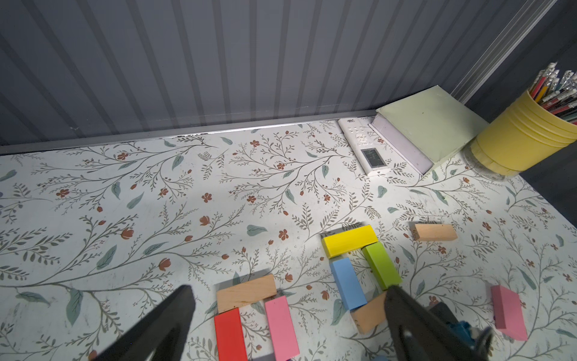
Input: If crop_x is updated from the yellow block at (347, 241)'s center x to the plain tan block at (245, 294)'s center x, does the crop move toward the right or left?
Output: left
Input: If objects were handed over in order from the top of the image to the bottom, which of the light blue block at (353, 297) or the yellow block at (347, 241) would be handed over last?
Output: the light blue block
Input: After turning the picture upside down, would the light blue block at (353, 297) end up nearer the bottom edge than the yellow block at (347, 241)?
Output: no
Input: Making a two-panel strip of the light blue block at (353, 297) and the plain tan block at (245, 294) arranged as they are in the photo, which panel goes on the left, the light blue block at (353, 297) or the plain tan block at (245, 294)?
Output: the plain tan block
